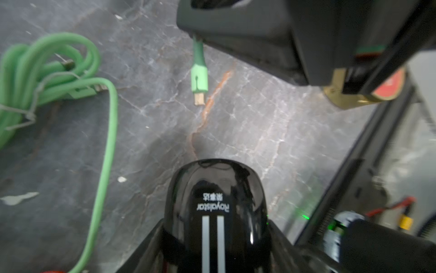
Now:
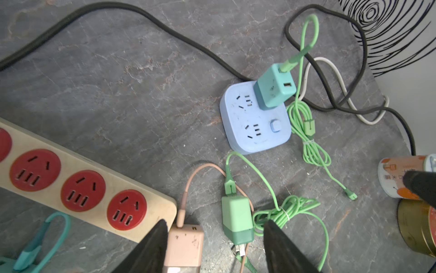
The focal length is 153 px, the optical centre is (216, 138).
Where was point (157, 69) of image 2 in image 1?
out of view
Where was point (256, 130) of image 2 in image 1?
out of view
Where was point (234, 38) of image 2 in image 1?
out of view
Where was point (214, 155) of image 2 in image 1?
out of view
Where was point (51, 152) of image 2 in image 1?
out of view
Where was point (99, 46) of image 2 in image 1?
out of view
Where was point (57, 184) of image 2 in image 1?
out of view
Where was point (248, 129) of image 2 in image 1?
out of view
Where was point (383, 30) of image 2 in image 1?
out of view
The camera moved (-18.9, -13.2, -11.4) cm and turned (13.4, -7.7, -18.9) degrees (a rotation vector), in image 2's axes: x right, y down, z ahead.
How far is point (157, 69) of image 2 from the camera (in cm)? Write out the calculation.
Same point in image 1: out of view, so can't triangulate
Depth by eye ≈ 22.6 cm
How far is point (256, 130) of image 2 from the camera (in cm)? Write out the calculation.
Same point in image 1: out of view, so can't triangulate
Depth by eye ≈ 21.5 cm
